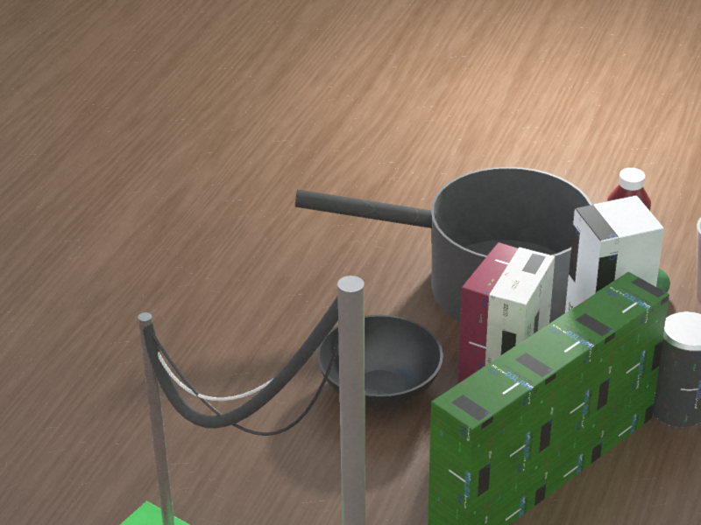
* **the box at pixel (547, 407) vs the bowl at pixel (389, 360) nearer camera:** The box.
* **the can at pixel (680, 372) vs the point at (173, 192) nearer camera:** The can at pixel (680, 372).
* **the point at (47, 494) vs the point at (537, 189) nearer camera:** The point at (47, 494).
